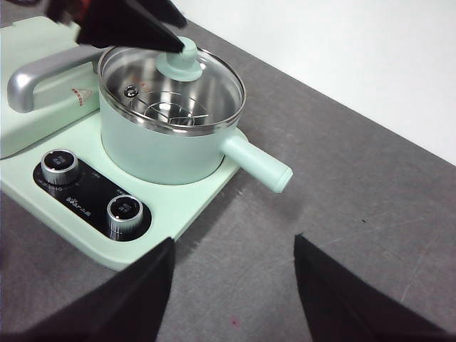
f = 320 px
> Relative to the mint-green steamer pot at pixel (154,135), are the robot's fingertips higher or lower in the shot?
lower
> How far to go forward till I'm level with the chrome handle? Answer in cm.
22.6 cm
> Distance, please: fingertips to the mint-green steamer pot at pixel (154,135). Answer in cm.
21.0 cm
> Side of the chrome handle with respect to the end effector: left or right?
left
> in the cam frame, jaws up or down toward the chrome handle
up
